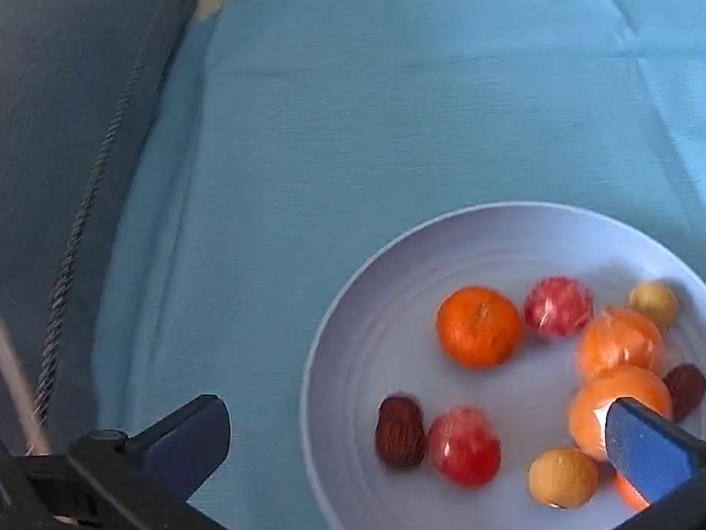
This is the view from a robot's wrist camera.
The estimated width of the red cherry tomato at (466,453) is 28mm.
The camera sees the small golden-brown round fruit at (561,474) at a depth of 208mm.
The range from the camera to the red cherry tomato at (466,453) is 216mm.
